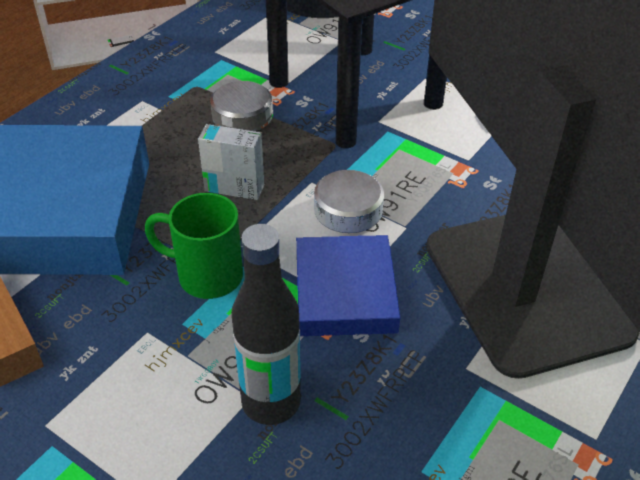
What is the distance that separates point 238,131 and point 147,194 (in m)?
0.15

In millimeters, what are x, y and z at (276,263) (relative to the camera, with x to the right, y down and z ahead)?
(-36, 19, 665)

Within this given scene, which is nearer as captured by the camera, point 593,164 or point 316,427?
point 593,164

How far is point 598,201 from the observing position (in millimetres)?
738

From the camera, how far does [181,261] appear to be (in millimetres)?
879

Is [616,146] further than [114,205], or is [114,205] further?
[114,205]

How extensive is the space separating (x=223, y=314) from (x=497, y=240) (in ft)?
1.09

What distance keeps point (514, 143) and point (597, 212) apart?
153 millimetres

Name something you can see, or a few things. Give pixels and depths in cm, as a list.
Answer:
- box (232, 161): 98.6 cm
- monitor (552, 178): 75.9 cm

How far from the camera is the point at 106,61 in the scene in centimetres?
124.2

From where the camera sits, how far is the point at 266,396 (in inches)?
29.98

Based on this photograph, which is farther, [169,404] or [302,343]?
[302,343]

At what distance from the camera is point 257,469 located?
76.3 cm

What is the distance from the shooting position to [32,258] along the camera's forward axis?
913 mm

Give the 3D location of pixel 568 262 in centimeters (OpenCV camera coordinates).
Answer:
(28.7, 2.6, 93.9)

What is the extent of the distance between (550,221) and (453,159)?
297mm

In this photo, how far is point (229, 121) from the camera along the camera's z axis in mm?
1098

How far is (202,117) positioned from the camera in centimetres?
114.3
